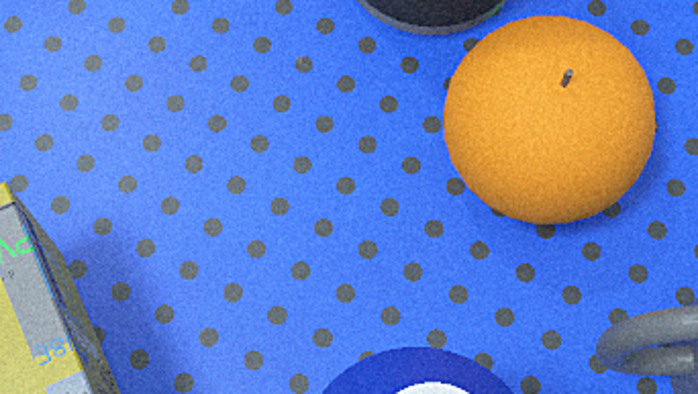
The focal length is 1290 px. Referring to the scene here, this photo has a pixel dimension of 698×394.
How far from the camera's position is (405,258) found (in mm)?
480

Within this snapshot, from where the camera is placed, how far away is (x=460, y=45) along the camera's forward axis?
50.6 cm

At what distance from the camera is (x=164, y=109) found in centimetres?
49.7

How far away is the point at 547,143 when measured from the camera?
426 mm
